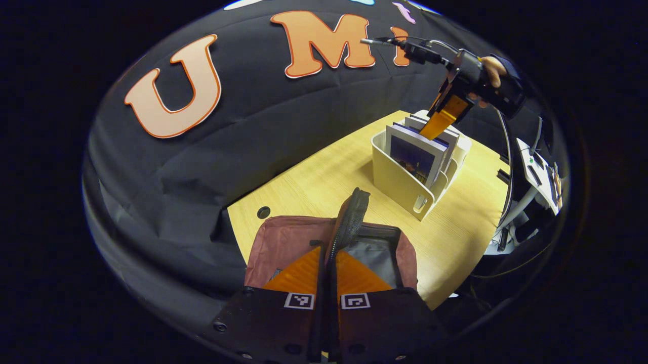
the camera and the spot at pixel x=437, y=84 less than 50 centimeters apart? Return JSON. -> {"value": false}
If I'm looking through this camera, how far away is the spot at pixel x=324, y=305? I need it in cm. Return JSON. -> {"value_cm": 6.3}
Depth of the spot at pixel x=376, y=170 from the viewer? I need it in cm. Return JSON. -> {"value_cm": 47.3}
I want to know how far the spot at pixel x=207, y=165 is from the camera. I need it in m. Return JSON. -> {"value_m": 0.413}
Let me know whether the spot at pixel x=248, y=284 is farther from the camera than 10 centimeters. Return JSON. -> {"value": true}
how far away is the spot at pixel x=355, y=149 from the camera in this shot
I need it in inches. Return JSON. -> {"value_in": 27.0}
